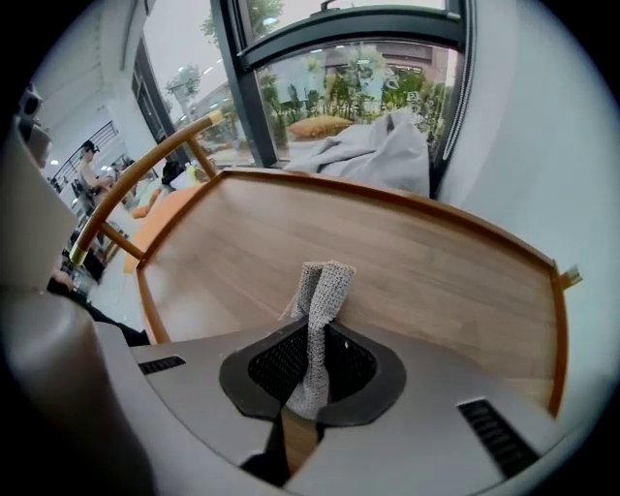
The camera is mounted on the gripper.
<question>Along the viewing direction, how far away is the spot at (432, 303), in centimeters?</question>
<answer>Close to 9.7cm.</answer>
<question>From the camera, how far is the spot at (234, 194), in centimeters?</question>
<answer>The depth is 23.2cm.</answer>
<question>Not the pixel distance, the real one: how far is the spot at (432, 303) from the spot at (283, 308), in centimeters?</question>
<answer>Approximately 12.6cm.</answer>
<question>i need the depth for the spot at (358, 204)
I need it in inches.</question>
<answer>Estimated at 6.6in.</answer>
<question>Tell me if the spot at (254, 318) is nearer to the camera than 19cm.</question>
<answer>Yes.</answer>
